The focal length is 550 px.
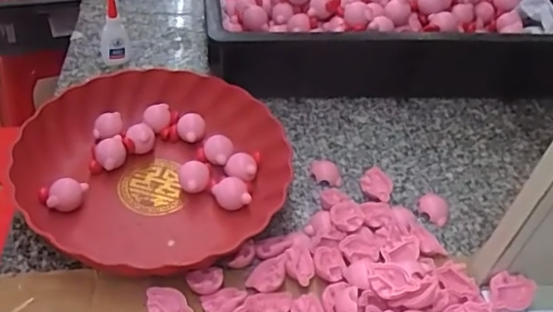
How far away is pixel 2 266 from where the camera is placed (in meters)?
0.422

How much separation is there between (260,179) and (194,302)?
0.468 ft

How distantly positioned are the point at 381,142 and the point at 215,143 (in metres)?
0.182

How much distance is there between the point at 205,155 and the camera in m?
0.519

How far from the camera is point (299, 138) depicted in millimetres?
580

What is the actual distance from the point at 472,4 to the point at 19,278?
0.578m

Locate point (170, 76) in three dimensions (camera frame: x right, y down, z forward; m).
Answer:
(-0.110, -0.083, 0.557)

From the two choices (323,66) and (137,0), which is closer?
(323,66)

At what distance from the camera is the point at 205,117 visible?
57.1cm

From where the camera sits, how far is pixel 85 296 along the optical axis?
1.349ft

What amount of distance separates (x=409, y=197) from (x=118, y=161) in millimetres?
277

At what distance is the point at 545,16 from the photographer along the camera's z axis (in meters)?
0.643

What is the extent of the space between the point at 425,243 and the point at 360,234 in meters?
0.053

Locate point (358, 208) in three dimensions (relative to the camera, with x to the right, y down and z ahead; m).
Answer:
(0.071, 0.046, 0.498)

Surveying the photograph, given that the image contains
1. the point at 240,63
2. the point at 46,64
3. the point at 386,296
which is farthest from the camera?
the point at 46,64

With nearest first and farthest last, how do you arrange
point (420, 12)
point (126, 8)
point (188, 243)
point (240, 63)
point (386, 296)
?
point (386, 296)
point (188, 243)
point (240, 63)
point (420, 12)
point (126, 8)

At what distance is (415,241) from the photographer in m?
0.472

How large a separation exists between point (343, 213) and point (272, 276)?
3.72 inches

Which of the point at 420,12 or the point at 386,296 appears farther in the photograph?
the point at 420,12

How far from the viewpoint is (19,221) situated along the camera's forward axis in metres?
0.454

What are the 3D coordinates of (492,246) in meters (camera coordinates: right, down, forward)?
(0.159, 0.066, 0.434)

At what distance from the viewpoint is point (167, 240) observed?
18.30 inches

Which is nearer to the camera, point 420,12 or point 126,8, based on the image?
point 420,12
